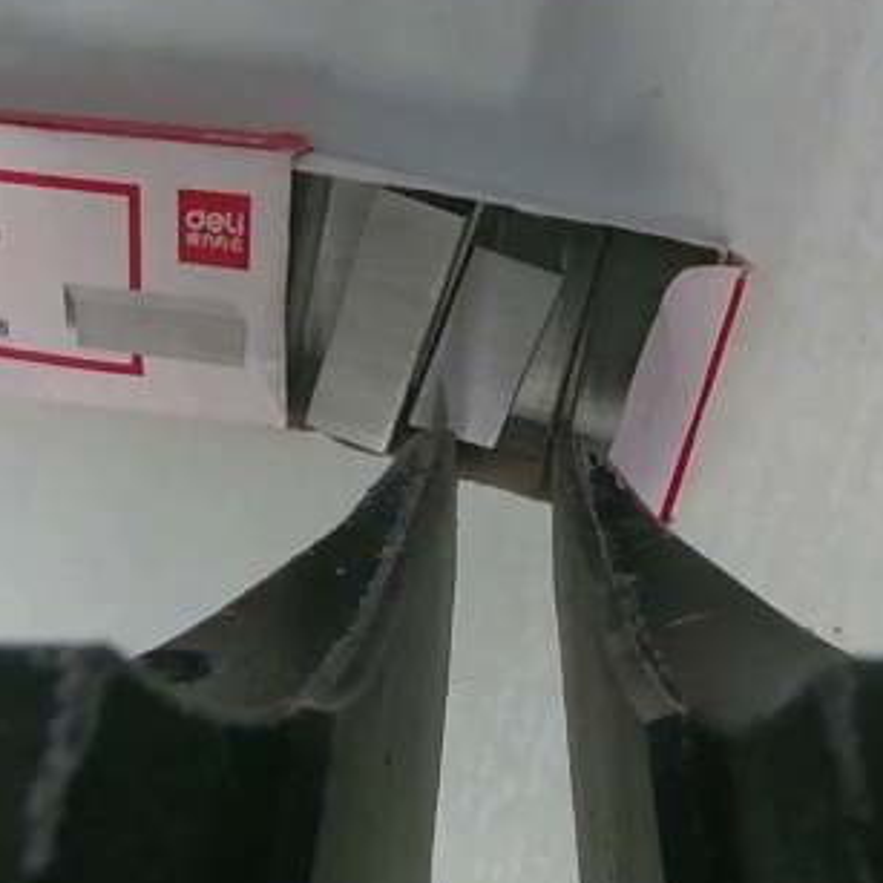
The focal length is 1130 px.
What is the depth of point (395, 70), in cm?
14.7
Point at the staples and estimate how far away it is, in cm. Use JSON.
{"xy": [398, 317], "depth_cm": 15.1}
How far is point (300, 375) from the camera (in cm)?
15.5
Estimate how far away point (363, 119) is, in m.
0.150
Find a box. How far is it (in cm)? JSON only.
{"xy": [53, 257], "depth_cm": 15.2}
